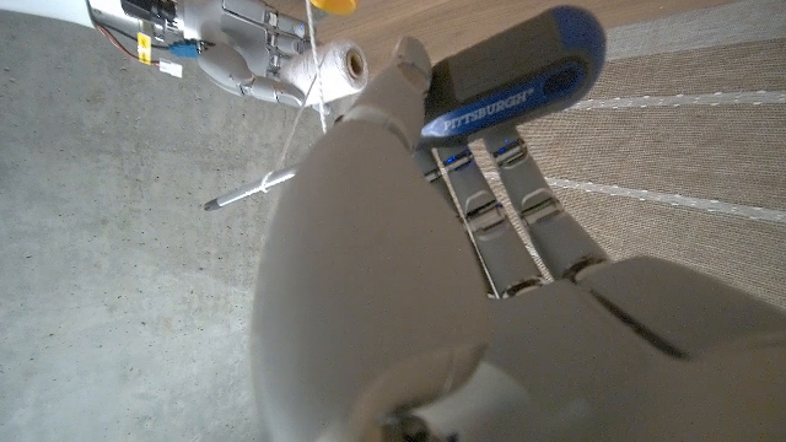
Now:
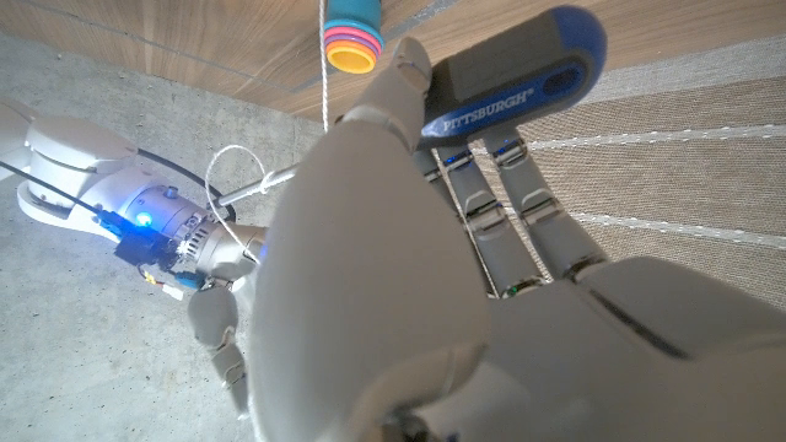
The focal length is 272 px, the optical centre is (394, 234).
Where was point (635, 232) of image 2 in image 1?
[615, 200]
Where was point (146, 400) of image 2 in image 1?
[143, 344]
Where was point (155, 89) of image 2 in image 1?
hidden
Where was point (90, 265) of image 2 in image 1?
[80, 211]
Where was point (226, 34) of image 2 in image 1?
out of view
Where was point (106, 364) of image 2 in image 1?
[102, 307]
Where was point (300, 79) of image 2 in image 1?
hidden
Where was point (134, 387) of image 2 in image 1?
[130, 331]
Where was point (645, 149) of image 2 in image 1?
[635, 114]
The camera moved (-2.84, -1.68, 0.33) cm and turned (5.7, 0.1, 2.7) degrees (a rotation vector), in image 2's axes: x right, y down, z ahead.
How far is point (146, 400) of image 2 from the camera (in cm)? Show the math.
In image 1: (143, 344)
Lens distortion: small, but non-square pixels can throw off triangulation
Depth ≈ 70.5 cm
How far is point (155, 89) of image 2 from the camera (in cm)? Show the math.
In image 1: hidden, so can't triangulate
Depth ≈ 67.4 cm
